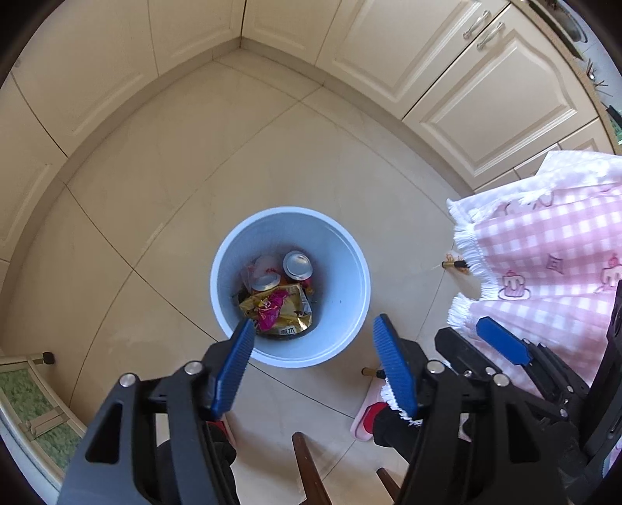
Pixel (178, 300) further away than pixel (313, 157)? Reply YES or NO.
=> NO
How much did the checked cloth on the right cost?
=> Can't tell from the photo.
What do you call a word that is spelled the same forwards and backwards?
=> It is called a palindrome.
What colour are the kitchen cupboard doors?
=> Cream.
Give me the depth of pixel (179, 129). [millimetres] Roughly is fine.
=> 609
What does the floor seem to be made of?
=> It seems to be made of glossy ceramic or stone tiles.
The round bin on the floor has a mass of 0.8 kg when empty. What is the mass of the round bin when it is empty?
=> 0.8 kg.
